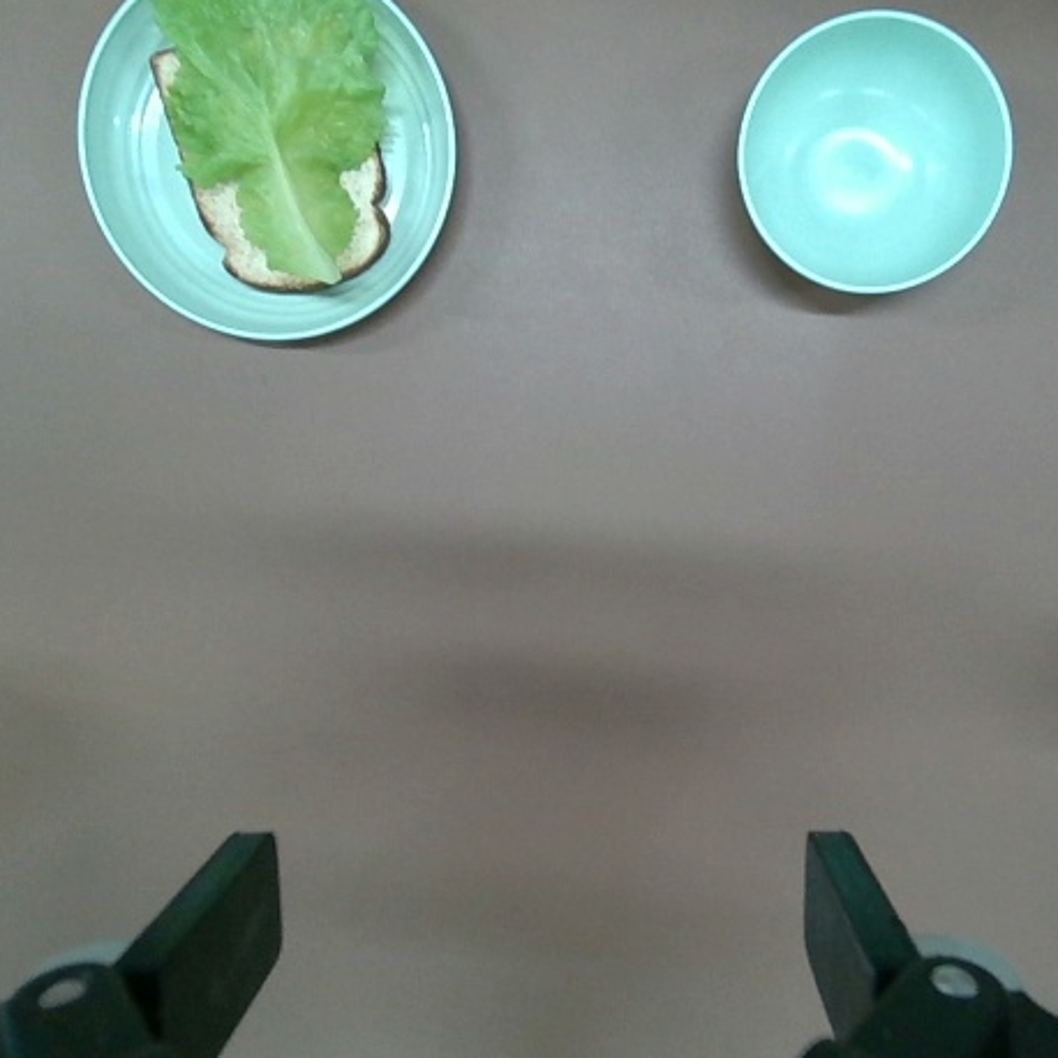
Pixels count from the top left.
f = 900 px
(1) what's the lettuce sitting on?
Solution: A slice of bread
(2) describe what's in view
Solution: A gripper's two dark fingers are over a grey-brown surface with an open sandwich on a plate and an empty bowl.
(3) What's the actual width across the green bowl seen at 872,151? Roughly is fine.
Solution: Roughly 0.14 metres.
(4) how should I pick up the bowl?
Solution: Pinch it gently by the rim with one finger inside and one outside, then lift it straight up.
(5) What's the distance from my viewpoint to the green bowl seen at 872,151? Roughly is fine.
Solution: About 0.48 metres from the camera.
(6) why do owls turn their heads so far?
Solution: Their eyes are fixed in their sockets, so they have to turn their heads to look around.
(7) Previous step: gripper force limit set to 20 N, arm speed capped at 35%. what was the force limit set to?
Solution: 20 N
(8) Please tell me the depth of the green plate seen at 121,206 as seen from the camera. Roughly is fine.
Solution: I'd say 0.48 metres.
